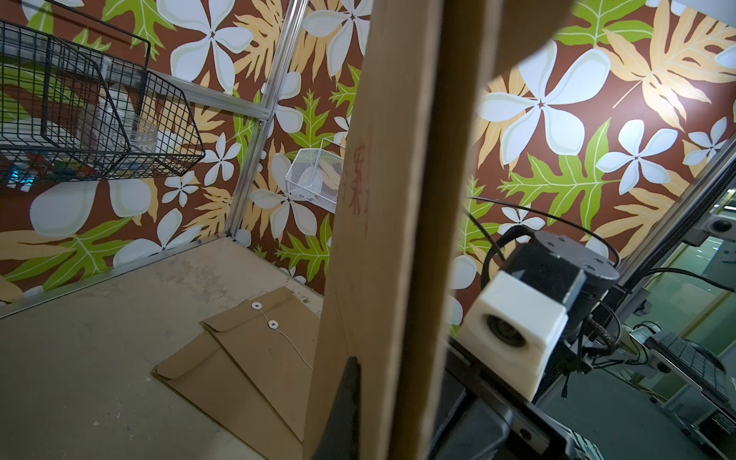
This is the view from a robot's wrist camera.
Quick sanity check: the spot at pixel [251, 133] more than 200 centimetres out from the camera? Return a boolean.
False

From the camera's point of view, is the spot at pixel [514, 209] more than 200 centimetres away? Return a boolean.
False

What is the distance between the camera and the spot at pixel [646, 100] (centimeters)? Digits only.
54.9

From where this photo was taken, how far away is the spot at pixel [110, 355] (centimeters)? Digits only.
42.0

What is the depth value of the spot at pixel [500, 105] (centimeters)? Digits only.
61.5

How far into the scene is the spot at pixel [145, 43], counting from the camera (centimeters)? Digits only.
43.0

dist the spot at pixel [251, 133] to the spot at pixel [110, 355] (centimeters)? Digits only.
58.9

